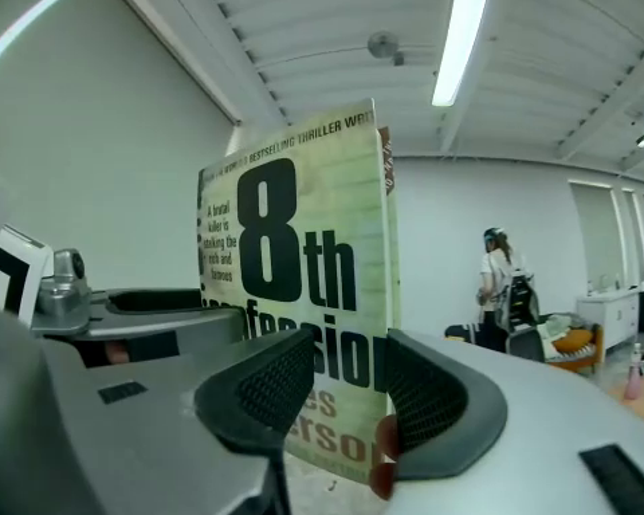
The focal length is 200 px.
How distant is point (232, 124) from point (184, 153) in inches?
23.15

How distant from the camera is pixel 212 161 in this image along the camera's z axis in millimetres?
1344

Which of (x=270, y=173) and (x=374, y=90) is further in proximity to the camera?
(x=374, y=90)

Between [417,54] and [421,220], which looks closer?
[417,54]

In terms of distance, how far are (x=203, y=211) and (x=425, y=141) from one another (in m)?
2.675

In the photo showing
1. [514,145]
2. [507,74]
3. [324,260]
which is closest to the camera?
[324,260]

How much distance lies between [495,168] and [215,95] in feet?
10.456

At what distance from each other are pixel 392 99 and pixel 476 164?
143.6cm

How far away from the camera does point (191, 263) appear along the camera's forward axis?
1.285m

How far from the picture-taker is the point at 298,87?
155.8 centimetres

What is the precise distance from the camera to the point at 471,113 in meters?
1.446

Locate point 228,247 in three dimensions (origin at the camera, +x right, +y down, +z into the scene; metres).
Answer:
(-0.063, -0.006, 0.133)

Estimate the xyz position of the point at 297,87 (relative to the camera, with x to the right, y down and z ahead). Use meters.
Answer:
(-0.284, -1.607, 1.560)

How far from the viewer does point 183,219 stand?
1.187 metres

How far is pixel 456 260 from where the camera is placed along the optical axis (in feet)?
6.459

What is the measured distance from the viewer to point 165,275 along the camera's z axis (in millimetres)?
1101

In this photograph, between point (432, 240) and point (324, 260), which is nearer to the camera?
point (324, 260)

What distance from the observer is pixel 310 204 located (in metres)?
0.102

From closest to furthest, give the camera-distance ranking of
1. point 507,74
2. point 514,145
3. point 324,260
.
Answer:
point 324,260 → point 507,74 → point 514,145

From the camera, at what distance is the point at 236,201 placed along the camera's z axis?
0.412 feet

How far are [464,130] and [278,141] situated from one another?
2694mm

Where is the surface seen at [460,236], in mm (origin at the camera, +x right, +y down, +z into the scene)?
(1576, -207, 1984)

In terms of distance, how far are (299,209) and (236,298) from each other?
7.6cm
